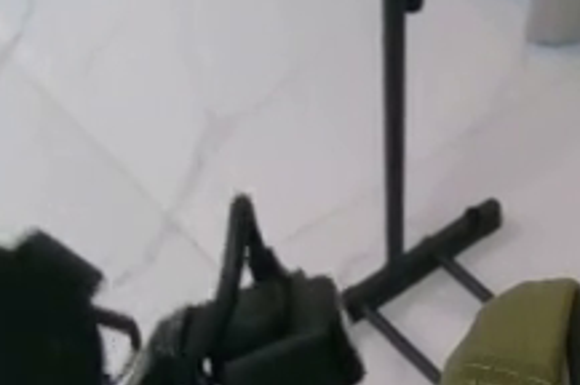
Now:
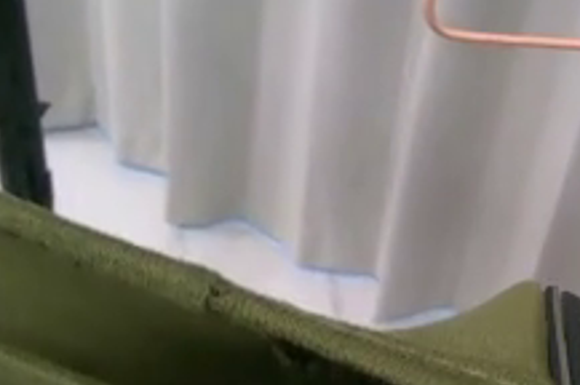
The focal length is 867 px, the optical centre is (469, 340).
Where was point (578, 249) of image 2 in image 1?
out of view
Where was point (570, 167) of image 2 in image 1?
out of view
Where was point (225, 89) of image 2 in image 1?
out of view
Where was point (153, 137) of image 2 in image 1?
out of view
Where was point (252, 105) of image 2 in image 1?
out of view
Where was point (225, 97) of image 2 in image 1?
out of view
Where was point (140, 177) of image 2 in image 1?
out of view
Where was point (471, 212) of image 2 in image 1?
out of view
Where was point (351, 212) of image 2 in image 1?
out of view
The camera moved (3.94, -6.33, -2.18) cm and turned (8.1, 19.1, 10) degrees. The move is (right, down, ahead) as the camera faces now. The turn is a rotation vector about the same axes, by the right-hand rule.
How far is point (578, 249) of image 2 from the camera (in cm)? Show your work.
Match in image 1: out of view, so can't triangulate
Estimated depth ≈ 131.5 cm
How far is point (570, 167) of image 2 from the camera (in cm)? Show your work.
Match in image 1: out of view, so can't triangulate
Estimated depth ≈ 121.7 cm
